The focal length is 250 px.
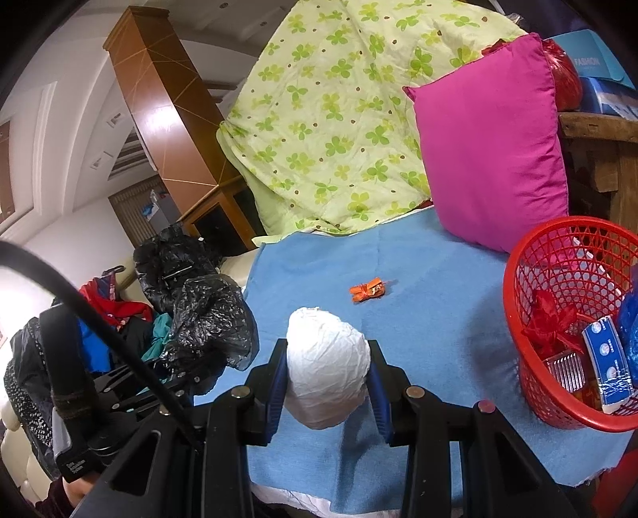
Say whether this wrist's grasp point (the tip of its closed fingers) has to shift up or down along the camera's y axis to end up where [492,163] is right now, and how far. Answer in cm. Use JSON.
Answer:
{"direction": "up", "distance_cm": 21.2}

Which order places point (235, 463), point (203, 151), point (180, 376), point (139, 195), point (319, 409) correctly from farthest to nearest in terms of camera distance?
point (139, 195) → point (203, 151) → point (180, 376) → point (319, 409) → point (235, 463)

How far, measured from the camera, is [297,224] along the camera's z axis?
1.200 m

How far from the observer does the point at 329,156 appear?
1.011m

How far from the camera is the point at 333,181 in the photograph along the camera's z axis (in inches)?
40.43

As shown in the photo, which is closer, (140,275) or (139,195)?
(140,275)

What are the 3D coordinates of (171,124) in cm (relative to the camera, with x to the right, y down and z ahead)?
(-81.8, -83.8, 92.8)

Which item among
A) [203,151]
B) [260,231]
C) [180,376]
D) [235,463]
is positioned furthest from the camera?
[260,231]

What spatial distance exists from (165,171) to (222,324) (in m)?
1.415

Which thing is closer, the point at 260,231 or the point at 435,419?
the point at 435,419

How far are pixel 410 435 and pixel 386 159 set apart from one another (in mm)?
1035

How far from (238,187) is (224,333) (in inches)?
47.41

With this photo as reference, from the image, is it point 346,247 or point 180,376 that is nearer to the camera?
point 180,376

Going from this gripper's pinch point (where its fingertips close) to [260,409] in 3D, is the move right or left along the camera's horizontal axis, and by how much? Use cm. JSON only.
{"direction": "left", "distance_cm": 2.2}

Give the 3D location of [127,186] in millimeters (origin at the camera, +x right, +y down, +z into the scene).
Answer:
(-3723, -1780, 3271)

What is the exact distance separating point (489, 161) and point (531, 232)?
161 millimetres

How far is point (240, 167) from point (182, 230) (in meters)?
0.470

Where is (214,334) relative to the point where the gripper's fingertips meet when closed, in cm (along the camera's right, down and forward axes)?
(-9.3, 0.9, 6.0)

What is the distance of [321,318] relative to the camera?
113 mm

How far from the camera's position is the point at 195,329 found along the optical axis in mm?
191

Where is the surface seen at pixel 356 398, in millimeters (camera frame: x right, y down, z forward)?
(15, 55, 104)

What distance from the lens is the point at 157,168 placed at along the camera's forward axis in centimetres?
111.0

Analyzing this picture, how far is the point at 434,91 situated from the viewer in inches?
13.23

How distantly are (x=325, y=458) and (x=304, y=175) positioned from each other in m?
1.084

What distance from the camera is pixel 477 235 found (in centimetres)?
40.0

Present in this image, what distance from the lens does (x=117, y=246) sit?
3202 mm

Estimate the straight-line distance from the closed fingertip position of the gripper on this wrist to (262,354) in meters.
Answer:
0.432
